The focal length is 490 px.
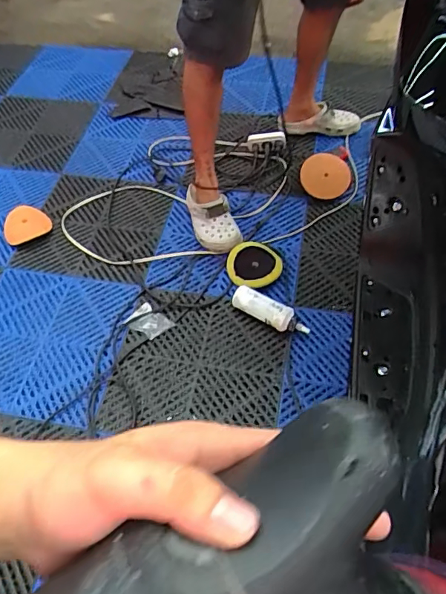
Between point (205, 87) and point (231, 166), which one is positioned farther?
point (231, 166)

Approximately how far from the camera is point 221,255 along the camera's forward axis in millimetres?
1353

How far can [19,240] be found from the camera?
1414 mm

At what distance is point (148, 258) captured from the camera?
1.342 metres

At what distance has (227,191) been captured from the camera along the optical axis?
1.501 m

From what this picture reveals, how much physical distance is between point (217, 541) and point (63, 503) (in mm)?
65

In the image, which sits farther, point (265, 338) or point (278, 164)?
point (278, 164)

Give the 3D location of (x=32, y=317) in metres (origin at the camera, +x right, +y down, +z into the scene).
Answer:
(-0.506, 0.055, 1.286)

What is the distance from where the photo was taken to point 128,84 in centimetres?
188.8

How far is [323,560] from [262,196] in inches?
53.48

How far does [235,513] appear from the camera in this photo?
17.7cm

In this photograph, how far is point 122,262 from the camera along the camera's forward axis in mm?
1353

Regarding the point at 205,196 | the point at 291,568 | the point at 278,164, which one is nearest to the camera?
the point at 291,568

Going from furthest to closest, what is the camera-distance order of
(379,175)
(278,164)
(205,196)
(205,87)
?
(278,164)
(205,196)
(205,87)
(379,175)

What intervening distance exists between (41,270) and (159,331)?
41.5 centimetres

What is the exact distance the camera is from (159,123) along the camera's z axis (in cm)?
174.7

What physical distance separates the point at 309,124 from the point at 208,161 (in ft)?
1.558

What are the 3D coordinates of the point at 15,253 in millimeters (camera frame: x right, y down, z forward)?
(-597, -126, 1399)

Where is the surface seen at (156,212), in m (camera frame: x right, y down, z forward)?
(-0.201, -0.254, 1.457)

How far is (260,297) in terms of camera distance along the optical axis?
3.897 ft

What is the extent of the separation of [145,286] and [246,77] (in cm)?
106.3

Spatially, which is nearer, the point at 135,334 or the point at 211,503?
the point at 211,503

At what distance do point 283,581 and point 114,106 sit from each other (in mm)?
1873
